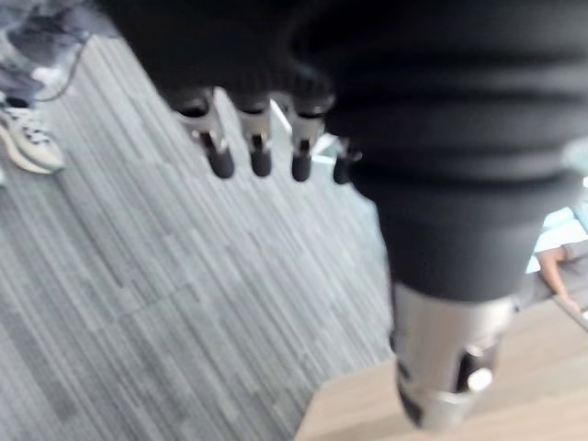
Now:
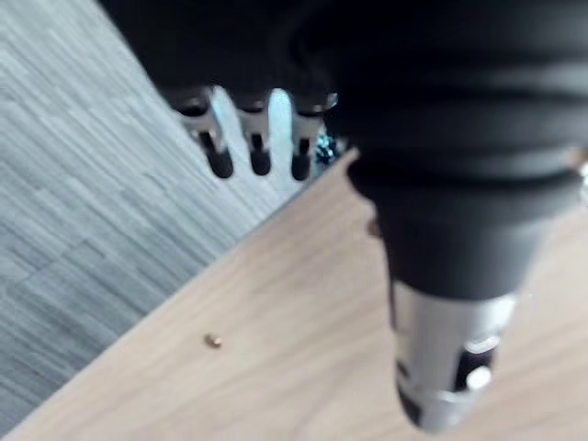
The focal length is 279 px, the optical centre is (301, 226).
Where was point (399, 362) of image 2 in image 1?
on the gripper
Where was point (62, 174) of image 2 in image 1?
[187, 223]
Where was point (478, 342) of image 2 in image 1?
on the gripper
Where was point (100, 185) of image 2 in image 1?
[211, 236]
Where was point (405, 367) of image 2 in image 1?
on the gripper
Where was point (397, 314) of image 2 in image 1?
on the gripper
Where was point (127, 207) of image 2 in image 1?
[226, 259]
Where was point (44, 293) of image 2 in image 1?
[145, 327]
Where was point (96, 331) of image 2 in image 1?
[173, 374]
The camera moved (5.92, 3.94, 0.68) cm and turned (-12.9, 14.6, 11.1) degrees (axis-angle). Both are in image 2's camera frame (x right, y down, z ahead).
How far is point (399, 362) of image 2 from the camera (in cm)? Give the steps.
In image 1: it moves with the camera, so can't triangulate
Estimated depth ≈ 6.2 cm
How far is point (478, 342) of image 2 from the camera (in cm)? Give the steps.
In image 1: it moves with the camera, so can't triangulate
Estimated depth ≈ 4.9 cm
